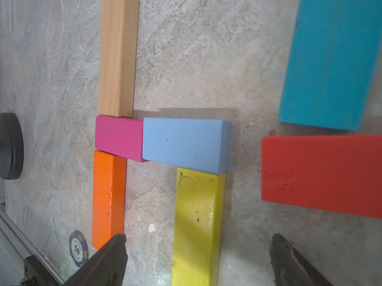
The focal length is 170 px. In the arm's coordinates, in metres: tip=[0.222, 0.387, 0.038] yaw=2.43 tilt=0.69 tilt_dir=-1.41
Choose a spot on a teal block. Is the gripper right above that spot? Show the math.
Teal block: at (331, 54)
Where the gripper would land: (205, 233)
Gap right in the image ≈ 0.056 m
Gap up in the image ≈ 0.085 m
Image right, in the arm's axes = (cos(yaw), sin(yaw)) = (cos(2.43), sin(2.43)) = (-0.757, 0.653)
Image up, in the arm's axes = (-sin(yaw), cos(yaw)) = (-0.653, -0.757)
Move = gap right × image right + gap up × image up = 0.056 × (-0.757, 0.653) + 0.085 × (-0.653, -0.757) = (-0.098, -0.028) m
New position = tip + move = (0.222, 0.387) + (-0.098, -0.028) = (0.124, 0.359) m
Distance to move = √((-0.098)² + (-0.028)²) = 0.102 m
Lined up (within 0.02 m)? 0.102 ≥ 0.02, so no
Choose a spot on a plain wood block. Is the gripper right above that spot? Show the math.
Plain wood block: at (117, 51)
Where the gripper would land: (205, 233)
Gap right in the image ≈ -0.079 m
Gap up in the image ≈ 0.114 m
Image right, in the arm's axes = (cos(yaw), sin(yaw)) = (cos(2.43), sin(2.43)) = (-0.757, 0.653)
Image up, in the arm's axes = (-sin(yaw), cos(yaw)) = (-0.653, -0.757)
Move = gap right × image right + gap up × image up = -0.079 × (-0.757, 0.653) + 0.114 × (-0.653, -0.757) = (-0.015, -0.138) m
New position = tip + move = (0.222, 0.387) + (-0.015, -0.138) = (0.207, 0.249) m
Distance to move = √((-0.015)² + (-0.138)²) = 0.139 m
Lined up (within 0.02 m)? 0.139 ≥ 0.02, so no
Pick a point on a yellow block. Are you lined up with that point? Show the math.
Yellow block: at (197, 224)
Where the gripper would land: (205, 233)
Gap right in the image ≈ -0.006 m
Gap up in the image ≈ 0.003 m
Image right, in the arm's axes = (cos(yaw), sin(yaw)) = (cos(2.43), sin(2.43)) = (-0.757, 0.653)
Image up, in the arm's axes = (-sin(yaw), cos(yaw)) = (-0.653, -0.757)
Move = gap right × image right + gap up × image up = -0.006 × (-0.757, 0.653) + 0.003 × (-0.653, -0.757) = (0.003, -0.006) m
New position = tip + move = (0.222, 0.387) + (0.003, -0.006) = (0.225, 0.381) m
Distance to move = √(0.003² + (-0.006)²) = 0.007 m
Lined up (within 0.02 m)? 0.007 < 0.02, so yes
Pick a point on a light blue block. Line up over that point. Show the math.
Light blue block: at (185, 144)
Where the gripper would land: (205, 233)
Gap right in the image ≈ -0.014 m
Gap up in the image ≈ 0.049 m
Image right, in the arm's axes = (cos(yaw), sin(yaw)) = (cos(2.43), sin(2.43)) = (-0.757, 0.653)
Image up, in the arm's axes = (-sin(yaw), cos(yaw)) = (-0.653, -0.757)
Move = gap right × image right + gap up × image up = -0.014 × (-0.757, 0.653) + 0.049 × (-0.653, -0.757) = (-0.021, -0.046) m
New position = tip + move = (0.222, 0.387) + (-0.021, -0.046) = (0.201, 0.341) m
Distance to move = √((-0.021)² + (-0.046)²) = 0.051 m
Lined up to begin with (within 0.02 m)? 0.051 ≥ 0.02, so no
